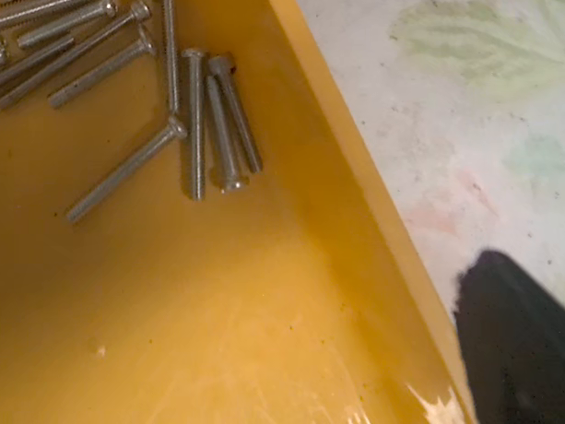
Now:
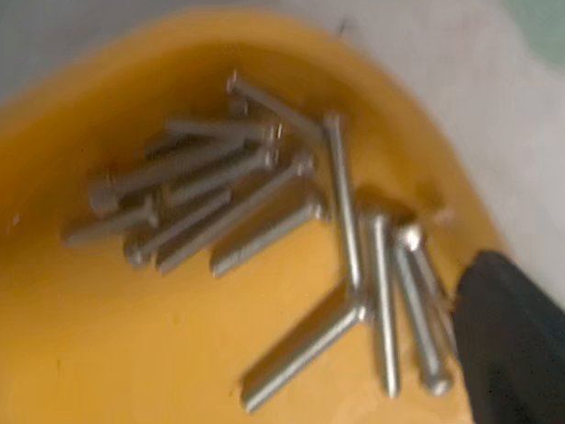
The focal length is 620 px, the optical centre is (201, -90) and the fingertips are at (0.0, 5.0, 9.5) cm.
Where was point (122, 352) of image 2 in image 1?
out of view
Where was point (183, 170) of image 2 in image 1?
[30, 14]
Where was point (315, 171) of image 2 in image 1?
[148, 16]
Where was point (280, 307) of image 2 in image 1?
[106, 137]
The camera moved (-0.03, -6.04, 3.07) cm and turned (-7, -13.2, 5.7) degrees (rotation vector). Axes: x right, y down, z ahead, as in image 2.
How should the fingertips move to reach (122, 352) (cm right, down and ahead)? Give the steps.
In image 1: out of view, so can't triangulate
Estimated depth ≈ 18.1 cm
Right of the camera ≈ -2.3 cm
Down from the camera ≈ 12.0 cm
Offset = (right, down, depth) - fingertips = (-2.3, 12.0, 18.1) - (0.0, 5.0, 9.5) = (-2.3, 7.0, 8.6) cm
Between the fingers? no
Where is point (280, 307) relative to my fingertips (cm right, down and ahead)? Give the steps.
In image 1: (106, 137)
Lens distortion: small
Corrected for the turn = (106, 137) rotated by (7, 13.2, -5.7) degrees = (269, 54)
Disparity in y = 54 - 307 = -253 px
Pixels from centre = 54 - (-90) = 144 px
Depth = (focal length · move down - pixels from centre · move ahead) / disparity = (620 · (-6.04) - 144 · 3.07) / (-253) = (-3744.8 - 442.08) / (-253) = -4186.88 / (-253) = 16.5 cm
Right of the camera ≈ 2.1 cm
Down from the camera ≈ 9.8 cm
Offset = (right, down, depth) - fingertips = (2.1, 9.8, 16.5) - (0.0, 5.0, 9.5) = (2.1, 4.8, 7.0) cm
Between the fingers? no
